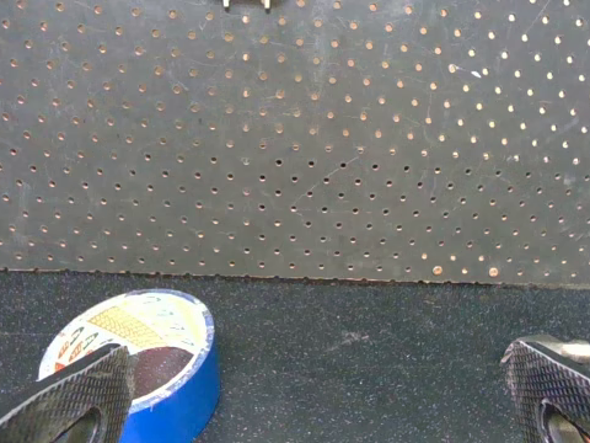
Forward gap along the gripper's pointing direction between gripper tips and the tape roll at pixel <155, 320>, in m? Around 0.133 metres.
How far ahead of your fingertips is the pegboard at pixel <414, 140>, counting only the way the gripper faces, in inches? Around 9.3 inches.
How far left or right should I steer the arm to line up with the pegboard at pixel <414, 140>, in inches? Right 2.7 inches.
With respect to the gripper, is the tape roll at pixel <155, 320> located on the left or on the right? Left.
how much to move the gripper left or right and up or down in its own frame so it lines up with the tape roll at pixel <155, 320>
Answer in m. Left 0.115 metres, down 0.111 metres.
